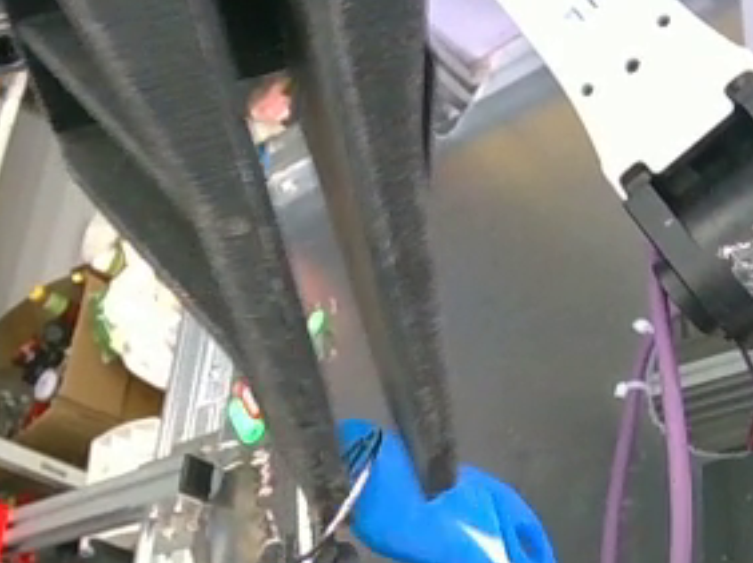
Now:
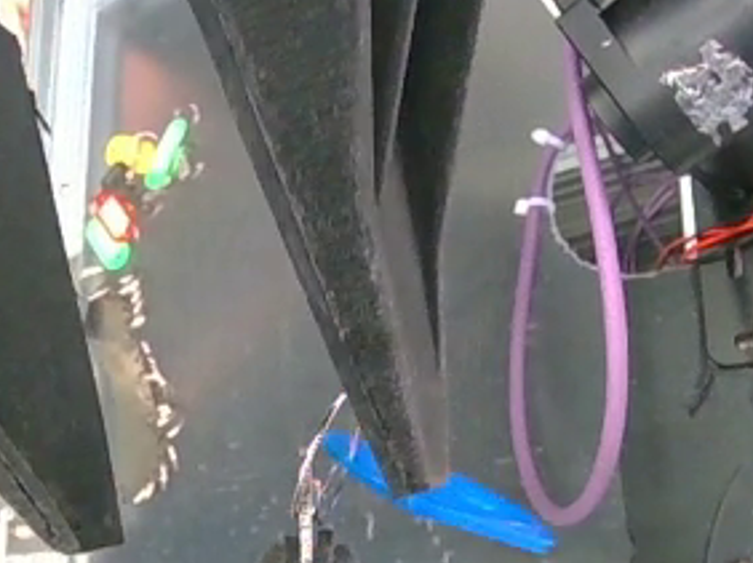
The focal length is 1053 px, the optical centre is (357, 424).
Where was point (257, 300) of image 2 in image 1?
hidden
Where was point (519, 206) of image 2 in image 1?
[619, 389]
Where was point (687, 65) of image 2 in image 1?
[741, 241]
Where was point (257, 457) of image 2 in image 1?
out of view
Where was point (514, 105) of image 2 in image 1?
[618, 298]
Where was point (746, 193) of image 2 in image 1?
out of view
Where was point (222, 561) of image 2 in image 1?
out of view
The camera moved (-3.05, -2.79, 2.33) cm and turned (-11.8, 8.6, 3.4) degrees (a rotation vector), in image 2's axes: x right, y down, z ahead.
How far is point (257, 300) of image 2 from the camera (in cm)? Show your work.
Match in image 1: hidden, so can't triangulate
Depth ≈ 61.0 cm
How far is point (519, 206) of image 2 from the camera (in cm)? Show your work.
Match in image 1: (619, 389)
Lens distortion: small
Corrected for the turn = (619, 389) rotated by (11.8, -8.6, -3.4) degrees = (452, 160)
Disparity in x = 452 − 519 = -67 px
Pixels from centre = 452 − 357 = 95 px
Depth = (focal length × move right − pixels from centre × move ahead) / disparity = (1053 × (-3.05) − 95 × 2.33) / (-67) = (-3211.65 − 221.35) / (-67) = -3433 / (-67) = 51.2 cm
